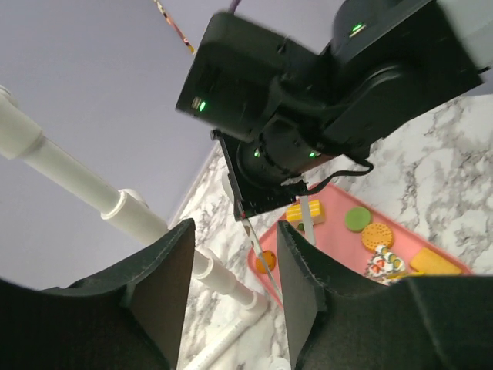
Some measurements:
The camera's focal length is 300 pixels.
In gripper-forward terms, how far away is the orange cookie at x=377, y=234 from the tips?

6.4 inches.

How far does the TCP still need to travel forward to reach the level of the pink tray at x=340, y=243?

6.7 inches.

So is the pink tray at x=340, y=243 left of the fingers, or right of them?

Right.

